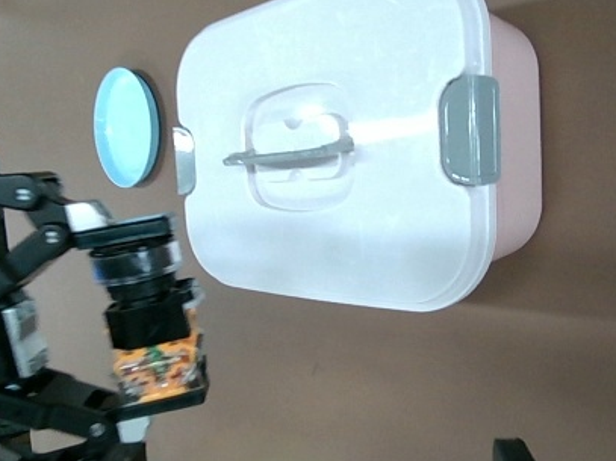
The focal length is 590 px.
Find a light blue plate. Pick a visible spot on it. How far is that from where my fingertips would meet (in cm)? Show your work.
Where the fingertips would meet: at (320, 451), depth ≈ 16.4 cm
Light blue plate: at (124, 108), depth ≈ 91.4 cm
Forward = object depth − fingertip depth = 91.4 − 16.4 = 75.0 cm
Right of the fingertips ≈ -35.6 cm
Down from the fingertips ≈ -26.4 cm
Straight-line distance = √(forward² + right² + down²) = √(75.0² + (-35.6)² + (-26.4)²) = 87.1 cm
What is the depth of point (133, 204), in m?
0.955
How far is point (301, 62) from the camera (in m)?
0.444
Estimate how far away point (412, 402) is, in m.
0.609
